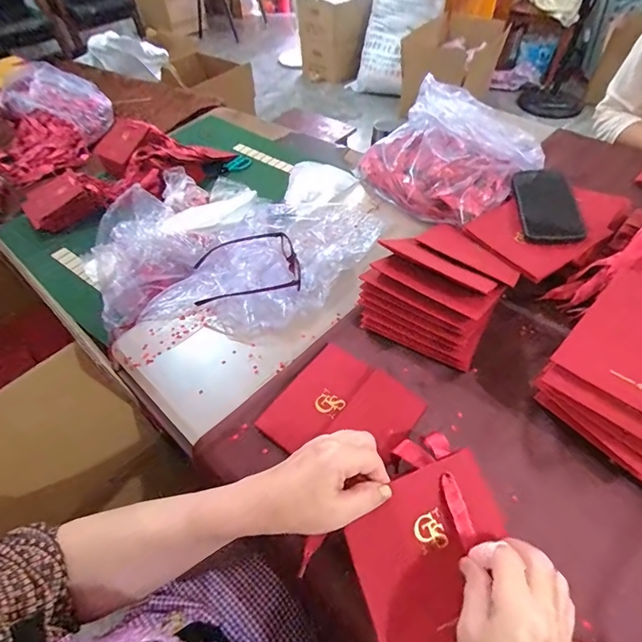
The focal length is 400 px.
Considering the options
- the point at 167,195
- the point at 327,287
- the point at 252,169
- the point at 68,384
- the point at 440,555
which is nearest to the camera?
the point at 440,555

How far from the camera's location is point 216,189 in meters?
1.102

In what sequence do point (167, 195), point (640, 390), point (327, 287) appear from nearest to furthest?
point (640, 390) < point (327, 287) < point (167, 195)

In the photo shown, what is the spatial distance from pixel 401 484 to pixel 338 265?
331mm

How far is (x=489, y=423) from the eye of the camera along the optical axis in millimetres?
438

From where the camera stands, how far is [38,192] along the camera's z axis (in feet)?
3.866

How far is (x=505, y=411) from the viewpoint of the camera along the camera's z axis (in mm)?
446

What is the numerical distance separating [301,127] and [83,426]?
6.384ft

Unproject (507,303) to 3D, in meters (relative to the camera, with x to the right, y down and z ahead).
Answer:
(0.261, -0.025, 0.557)

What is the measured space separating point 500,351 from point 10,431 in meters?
0.581

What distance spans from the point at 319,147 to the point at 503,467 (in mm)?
1325

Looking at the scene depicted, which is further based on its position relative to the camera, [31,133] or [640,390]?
[31,133]

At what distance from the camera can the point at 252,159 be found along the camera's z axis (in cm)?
130.4

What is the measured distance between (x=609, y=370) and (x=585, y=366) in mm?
21

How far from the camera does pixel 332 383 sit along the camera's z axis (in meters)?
0.468

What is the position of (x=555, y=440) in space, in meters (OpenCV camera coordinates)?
(0.249, 0.127, 0.424)

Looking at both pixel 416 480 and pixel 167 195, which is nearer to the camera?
pixel 416 480

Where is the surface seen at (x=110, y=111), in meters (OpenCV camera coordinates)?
(-0.866, -0.862, 1.644)

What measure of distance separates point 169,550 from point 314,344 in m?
0.272

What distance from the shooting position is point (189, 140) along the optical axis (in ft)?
4.907

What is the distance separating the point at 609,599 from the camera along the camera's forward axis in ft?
1.090

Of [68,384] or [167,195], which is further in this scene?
[167,195]

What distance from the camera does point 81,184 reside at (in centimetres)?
111.2
